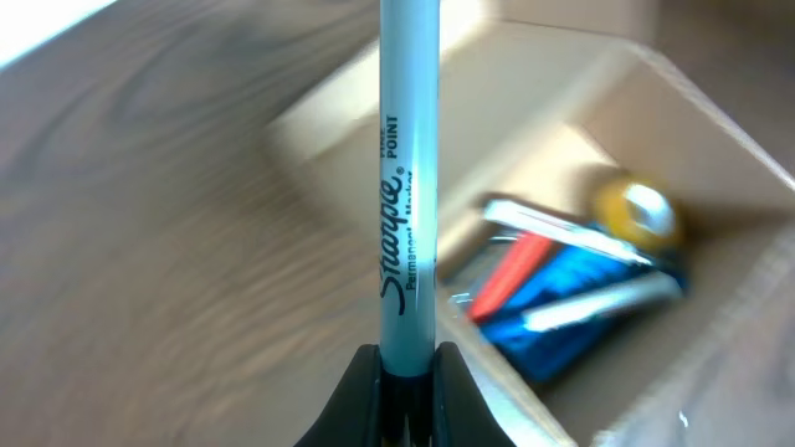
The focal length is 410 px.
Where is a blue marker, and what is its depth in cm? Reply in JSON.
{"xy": [410, 365], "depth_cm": 7.9}
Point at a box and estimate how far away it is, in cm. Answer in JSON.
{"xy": [569, 107], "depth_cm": 22.8}
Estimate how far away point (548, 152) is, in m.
0.322
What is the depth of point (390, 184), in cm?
7.4
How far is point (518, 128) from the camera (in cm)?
22.8
